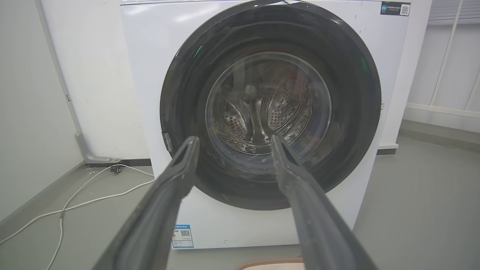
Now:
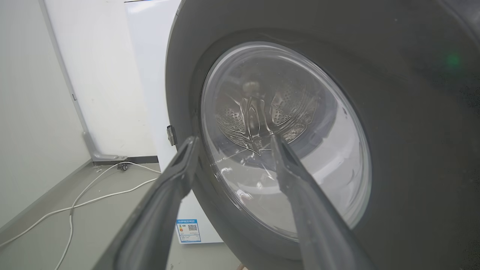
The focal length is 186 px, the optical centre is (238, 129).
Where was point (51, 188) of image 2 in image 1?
[42, 190]
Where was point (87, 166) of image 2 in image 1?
[80, 168]
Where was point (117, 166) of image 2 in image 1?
[110, 169]
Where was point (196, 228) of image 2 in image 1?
[189, 233]
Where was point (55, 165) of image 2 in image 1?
[47, 167]
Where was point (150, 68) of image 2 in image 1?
[145, 71]
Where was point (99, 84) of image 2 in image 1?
[94, 85]
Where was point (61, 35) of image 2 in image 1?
[57, 35]
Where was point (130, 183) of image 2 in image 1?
[123, 186]
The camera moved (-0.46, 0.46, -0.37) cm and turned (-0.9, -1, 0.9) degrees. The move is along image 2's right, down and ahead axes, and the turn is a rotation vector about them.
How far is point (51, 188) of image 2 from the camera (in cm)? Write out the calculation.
Match in image 1: (42, 190)
Lens distortion: too large to triangulate
Estimated depth ≈ 86.6 cm
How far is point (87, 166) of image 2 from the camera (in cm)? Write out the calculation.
Match in image 1: (80, 168)
Lens distortion: small
With the camera's turn undone = (80, 168) rotated by (0.9, 1, -0.9) degrees = (87, 167)
Parallax in y = 167 - 166 = 1 px, too small to triangulate
Estimated depth ≈ 111.3 cm
